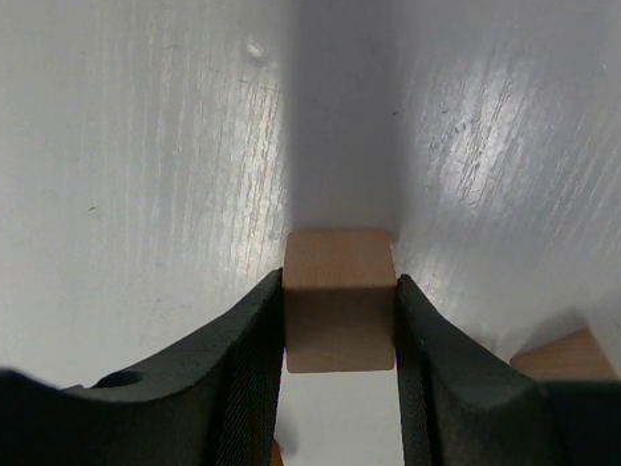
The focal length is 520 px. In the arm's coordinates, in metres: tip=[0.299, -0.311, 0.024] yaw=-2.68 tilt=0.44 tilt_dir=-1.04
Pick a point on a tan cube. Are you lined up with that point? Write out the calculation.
Tan cube: pixel (339, 271)
Going straight down, the gripper lands at: (341, 284)
Gap right in the image ≈ 0.001 m
Gap up in the image ≈ 0.008 m
Image right, in the arm's axes = (cos(yaw), sin(yaw)) = (cos(-2.68), sin(-2.68)) = (-0.895, -0.445)
Image up, in the arm's axes = (-sin(yaw), cos(yaw)) = (0.445, -0.895)
Move = gap right × image right + gap up × image up = 0.001 × (-0.895, -0.445) + 0.008 × (0.445, -0.895) = (0.003, -0.008) m
New position = tip + move = (0.299, -0.311) + (0.003, -0.008) = (0.302, -0.319) m
Distance to move = √(0.003² + (-0.008)²) = 0.009 m
Lined up (within 0.02 m)? 0.009 < 0.02, so yes
